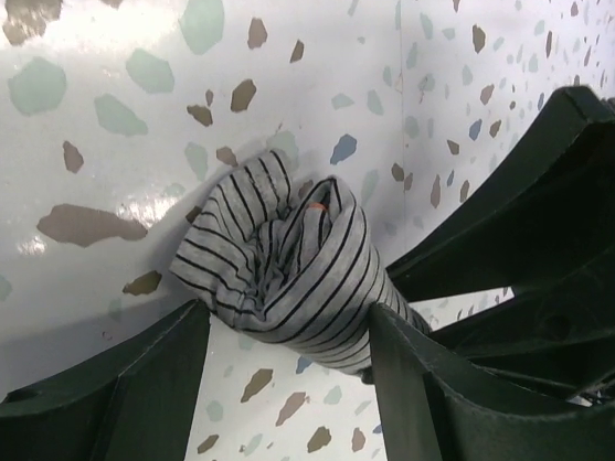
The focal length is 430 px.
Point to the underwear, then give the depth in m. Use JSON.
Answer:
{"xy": [283, 259], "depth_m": 0.154}

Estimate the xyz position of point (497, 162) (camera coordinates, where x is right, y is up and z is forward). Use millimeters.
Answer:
(145, 52, 327)

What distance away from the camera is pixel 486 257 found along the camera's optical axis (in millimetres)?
182

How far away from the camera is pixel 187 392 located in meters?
0.120

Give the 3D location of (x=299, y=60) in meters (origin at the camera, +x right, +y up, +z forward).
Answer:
(-0.003, 0.068, 0.174)

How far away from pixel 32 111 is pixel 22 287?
0.158 ft

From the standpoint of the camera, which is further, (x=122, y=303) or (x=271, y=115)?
(x=271, y=115)

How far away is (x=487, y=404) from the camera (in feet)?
0.216

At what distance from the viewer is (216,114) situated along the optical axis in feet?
0.499

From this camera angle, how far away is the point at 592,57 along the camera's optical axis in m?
0.445

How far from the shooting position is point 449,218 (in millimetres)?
175

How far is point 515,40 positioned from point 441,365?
300 millimetres

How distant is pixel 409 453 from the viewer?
0.091 meters

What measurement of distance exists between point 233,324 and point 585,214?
129 millimetres

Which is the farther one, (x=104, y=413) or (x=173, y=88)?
(x=173, y=88)

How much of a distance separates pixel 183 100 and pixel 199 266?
5.5 centimetres

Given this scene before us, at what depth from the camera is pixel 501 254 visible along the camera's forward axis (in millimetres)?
181

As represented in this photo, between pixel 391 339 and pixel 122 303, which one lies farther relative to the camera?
pixel 122 303
